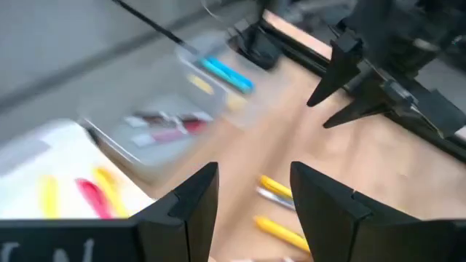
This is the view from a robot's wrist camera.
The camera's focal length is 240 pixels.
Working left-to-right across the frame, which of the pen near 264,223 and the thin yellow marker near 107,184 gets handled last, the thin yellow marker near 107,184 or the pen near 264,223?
The pen.
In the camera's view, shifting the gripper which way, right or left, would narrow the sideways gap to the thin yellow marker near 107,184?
Left.
